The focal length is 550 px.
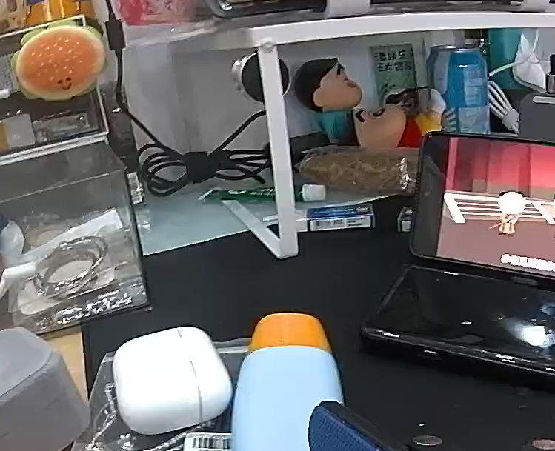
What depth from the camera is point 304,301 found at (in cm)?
29.6

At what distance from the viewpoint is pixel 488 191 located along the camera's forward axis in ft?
0.94

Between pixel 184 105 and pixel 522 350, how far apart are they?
1.376 ft

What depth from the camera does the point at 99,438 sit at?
0.19 meters

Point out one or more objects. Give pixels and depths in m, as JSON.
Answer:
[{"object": "folding phone", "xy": [539, 249], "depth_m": 0.267}, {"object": "grey box", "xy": [21, 405], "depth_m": 0.174}, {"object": "white earbud case", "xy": [171, 378], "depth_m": 0.197}, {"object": "light blue bottle", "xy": [283, 418], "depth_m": 0.177}]

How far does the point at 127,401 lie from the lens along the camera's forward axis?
7.53 inches

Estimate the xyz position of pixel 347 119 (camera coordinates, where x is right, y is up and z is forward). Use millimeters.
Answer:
(72, 105, 543)

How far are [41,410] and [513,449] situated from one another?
176mm

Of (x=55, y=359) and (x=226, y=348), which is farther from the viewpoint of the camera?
(x=226, y=348)

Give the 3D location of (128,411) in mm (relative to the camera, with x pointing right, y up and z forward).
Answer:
(-54, -69, 189)

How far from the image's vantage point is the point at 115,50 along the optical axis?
431mm

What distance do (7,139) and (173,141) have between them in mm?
214

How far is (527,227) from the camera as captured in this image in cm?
27.2

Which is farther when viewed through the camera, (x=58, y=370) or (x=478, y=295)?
(x=478, y=295)

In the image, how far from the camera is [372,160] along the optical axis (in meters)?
0.46

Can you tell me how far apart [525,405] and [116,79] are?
0.40 metres

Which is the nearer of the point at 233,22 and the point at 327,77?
the point at 233,22

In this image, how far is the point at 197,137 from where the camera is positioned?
554mm
